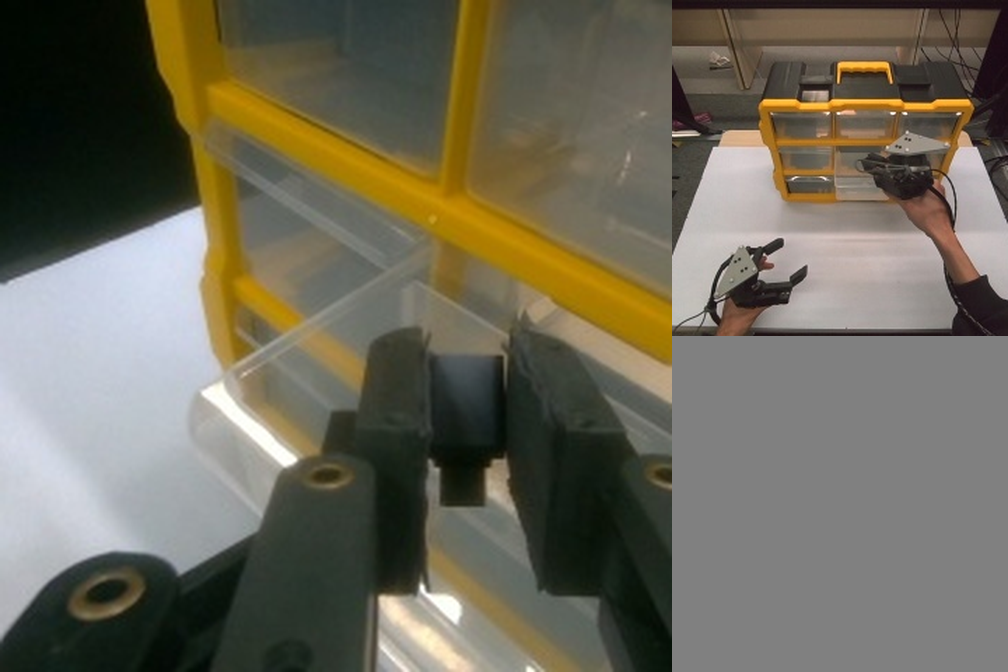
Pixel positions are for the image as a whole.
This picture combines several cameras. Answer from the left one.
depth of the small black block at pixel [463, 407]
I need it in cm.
9.7
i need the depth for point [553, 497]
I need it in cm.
7.3
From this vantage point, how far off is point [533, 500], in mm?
80
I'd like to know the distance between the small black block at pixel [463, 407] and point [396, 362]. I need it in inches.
0.5
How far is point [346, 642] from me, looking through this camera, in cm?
4.8
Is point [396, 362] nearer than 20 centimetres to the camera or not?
Yes
